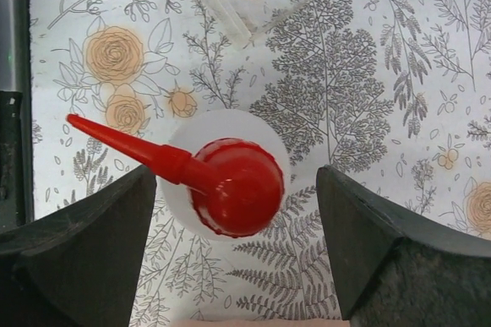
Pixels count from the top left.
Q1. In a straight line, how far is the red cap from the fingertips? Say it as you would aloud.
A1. three centimetres

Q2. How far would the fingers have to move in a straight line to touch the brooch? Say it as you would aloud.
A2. not found

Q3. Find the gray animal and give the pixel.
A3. no gray animal in this image

